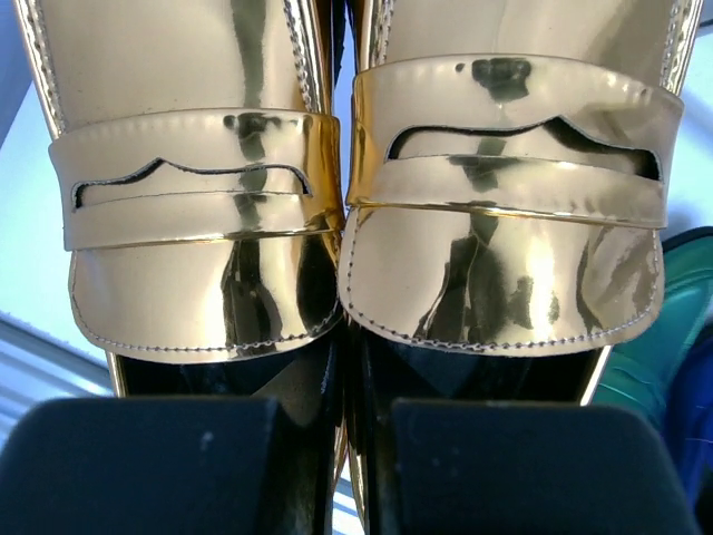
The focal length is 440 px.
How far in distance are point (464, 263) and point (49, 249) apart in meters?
0.370

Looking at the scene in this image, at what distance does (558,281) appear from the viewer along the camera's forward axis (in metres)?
0.097

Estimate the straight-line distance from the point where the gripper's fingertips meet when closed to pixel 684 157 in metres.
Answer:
0.387

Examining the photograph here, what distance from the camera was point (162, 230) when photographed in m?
0.107

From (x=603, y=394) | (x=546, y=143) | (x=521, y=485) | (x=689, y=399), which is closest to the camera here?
(x=521, y=485)

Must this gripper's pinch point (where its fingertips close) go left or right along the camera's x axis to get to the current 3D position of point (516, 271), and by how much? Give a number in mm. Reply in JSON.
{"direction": "right", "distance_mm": 39}

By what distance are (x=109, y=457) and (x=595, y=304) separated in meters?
0.098

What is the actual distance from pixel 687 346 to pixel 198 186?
0.420m

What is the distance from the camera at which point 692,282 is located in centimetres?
34.7

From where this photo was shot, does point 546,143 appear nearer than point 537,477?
No

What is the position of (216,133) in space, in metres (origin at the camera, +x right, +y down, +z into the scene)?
(-0.034, -0.033, 0.107)

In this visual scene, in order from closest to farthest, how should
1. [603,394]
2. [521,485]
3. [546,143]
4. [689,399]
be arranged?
[521,485] → [546,143] → [603,394] → [689,399]

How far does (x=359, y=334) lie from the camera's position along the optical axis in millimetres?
120

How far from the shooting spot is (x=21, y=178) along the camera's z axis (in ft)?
1.098

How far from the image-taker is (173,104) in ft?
0.350

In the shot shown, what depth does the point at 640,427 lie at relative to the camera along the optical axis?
0.111 ft

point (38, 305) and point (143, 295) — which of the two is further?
point (38, 305)

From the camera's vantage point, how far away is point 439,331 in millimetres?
100

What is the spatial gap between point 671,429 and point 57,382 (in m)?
0.550

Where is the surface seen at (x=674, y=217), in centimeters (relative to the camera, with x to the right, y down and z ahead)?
(28.7, -4.7, 39.1)

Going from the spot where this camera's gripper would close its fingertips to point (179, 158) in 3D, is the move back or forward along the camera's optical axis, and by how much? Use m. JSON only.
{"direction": "back", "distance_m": 0.043}

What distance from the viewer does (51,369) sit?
0.372 meters

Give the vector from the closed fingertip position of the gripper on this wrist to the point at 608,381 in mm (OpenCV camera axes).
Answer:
(198, 69, 187)

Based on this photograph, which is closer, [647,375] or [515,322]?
[515,322]

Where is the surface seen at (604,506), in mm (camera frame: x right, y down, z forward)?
(17, 16, 30)

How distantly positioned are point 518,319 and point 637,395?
0.315 m
